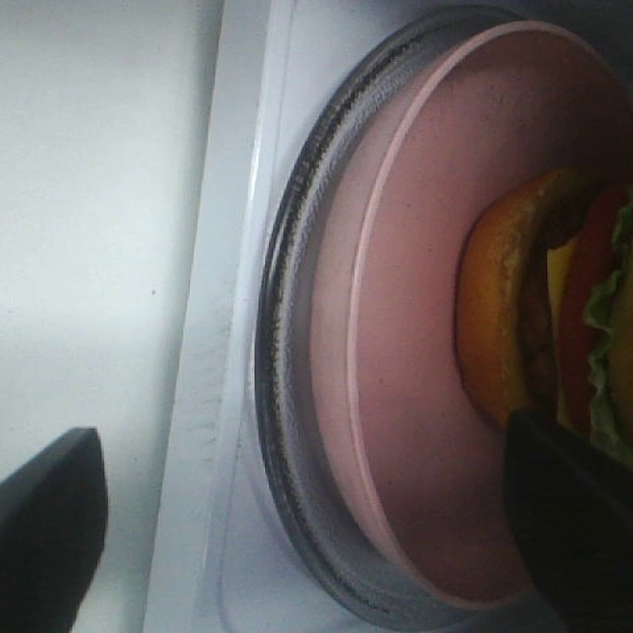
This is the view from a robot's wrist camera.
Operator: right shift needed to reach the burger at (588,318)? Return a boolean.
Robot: True
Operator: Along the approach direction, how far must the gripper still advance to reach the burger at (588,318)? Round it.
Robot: Roughly 0.07 meters.
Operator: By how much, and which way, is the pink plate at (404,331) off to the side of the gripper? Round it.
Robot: 0.04 meters to the right.
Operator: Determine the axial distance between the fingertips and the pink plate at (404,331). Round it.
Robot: Roughly 0.10 meters.
